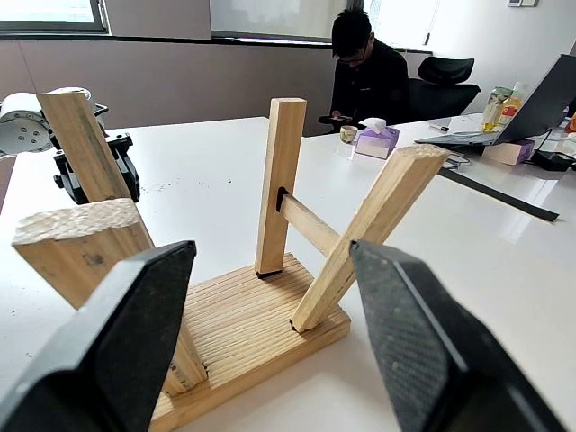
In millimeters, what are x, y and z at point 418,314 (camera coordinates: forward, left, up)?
(61, -30, -18)

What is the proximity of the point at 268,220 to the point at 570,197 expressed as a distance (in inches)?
31.21

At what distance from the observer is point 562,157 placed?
856mm

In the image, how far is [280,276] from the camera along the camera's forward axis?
33.1 centimetres

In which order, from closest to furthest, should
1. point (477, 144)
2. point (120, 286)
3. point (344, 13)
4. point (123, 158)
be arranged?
point (120, 286) < point (123, 158) < point (477, 144) < point (344, 13)

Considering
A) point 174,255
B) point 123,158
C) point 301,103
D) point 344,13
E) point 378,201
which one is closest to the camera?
point 174,255

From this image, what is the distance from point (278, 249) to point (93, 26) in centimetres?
141.4

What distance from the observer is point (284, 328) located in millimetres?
270

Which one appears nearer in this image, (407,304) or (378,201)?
(407,304)

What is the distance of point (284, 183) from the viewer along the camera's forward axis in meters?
0.26

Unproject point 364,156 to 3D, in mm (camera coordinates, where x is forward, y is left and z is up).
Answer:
(786, -234, 217)

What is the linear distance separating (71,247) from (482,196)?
74.8 centimetres

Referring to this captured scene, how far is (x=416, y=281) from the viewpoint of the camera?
0.07 metres

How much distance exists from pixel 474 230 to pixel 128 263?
0.59 metres

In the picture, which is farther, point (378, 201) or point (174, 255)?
point (378, 201)

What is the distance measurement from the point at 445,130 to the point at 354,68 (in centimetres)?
54.0

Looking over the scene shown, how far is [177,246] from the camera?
0.301 ft

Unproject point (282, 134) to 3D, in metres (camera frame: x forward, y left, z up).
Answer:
(0.229, 0.001, 0.081)

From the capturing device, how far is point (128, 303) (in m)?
0.06

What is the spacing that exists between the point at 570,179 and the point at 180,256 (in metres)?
1.05

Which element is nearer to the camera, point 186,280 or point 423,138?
point 186,280

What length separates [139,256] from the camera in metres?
0.08

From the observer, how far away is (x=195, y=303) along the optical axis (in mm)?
292
